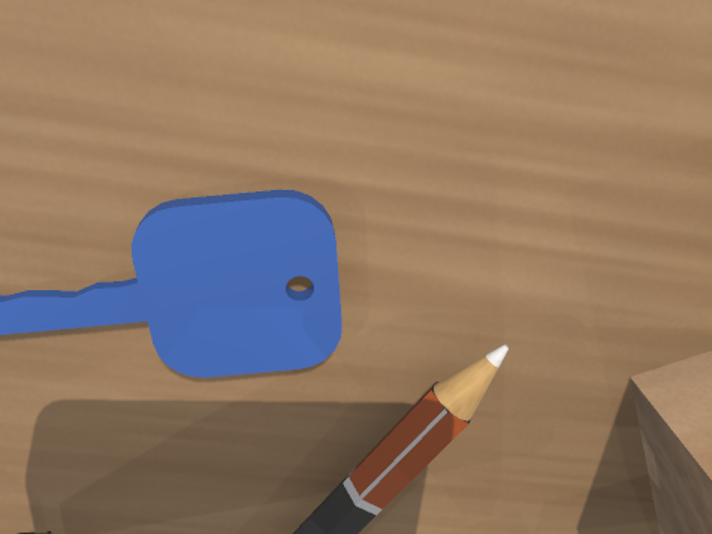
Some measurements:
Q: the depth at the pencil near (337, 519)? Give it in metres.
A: 0.10 m
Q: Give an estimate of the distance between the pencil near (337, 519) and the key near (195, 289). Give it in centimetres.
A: 5 cm
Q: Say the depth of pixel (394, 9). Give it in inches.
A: 3 in
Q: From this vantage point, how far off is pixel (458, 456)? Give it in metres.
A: 0.11 m
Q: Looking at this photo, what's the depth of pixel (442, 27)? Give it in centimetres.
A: 8 cm
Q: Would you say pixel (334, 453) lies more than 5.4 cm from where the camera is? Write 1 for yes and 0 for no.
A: 1
